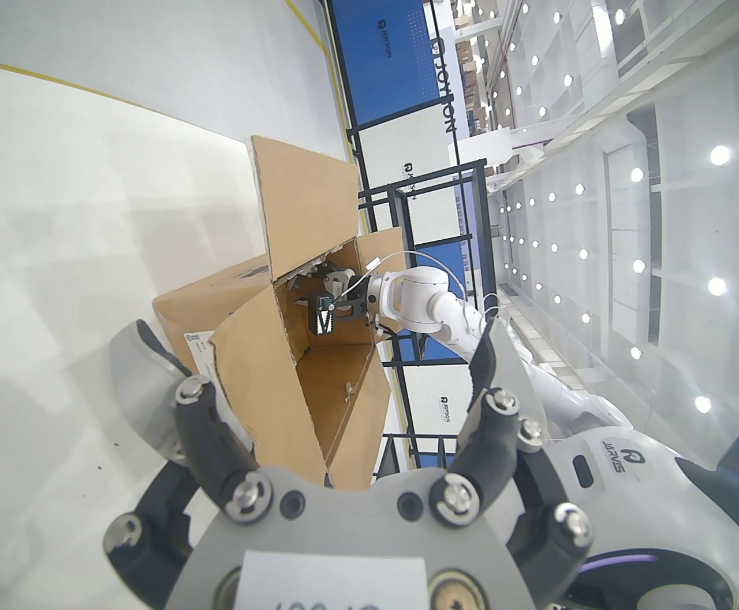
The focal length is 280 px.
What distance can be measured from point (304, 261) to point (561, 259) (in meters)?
6.358

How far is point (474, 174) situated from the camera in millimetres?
1016

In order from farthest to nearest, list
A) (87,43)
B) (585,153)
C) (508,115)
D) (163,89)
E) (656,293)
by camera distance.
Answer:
(508,115)
(585,153)
(656,293)
(163,89)
(87,43)

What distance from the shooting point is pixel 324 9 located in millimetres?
2727

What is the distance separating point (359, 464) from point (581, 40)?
5.563 m

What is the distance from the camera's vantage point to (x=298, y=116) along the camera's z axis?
2.019 meters

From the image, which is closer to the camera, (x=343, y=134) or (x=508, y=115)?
(x=343, y=134)

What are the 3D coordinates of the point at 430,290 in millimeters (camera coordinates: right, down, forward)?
(121, -31, 435)

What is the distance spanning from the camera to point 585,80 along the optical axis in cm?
338.1

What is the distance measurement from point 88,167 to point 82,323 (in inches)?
6.04

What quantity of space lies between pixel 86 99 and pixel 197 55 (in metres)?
1.391

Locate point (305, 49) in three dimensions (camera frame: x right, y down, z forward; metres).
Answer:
(-0.404, -2.175, 2.196)

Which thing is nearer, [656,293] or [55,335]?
[55,335]

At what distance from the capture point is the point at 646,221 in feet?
11.118

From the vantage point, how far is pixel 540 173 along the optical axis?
5.178m

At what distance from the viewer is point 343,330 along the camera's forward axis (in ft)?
1.956

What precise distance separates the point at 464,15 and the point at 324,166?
570.8 cm

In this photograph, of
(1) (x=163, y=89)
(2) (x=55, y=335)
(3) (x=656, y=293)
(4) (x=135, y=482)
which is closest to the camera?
(2) (x=55, y=335)

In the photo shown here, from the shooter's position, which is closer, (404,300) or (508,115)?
(404,300)

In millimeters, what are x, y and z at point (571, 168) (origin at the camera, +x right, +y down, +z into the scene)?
(3693, -2382, 4446)

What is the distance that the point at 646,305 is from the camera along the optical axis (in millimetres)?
3612

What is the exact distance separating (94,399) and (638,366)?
5.866 meters

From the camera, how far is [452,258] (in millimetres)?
3146
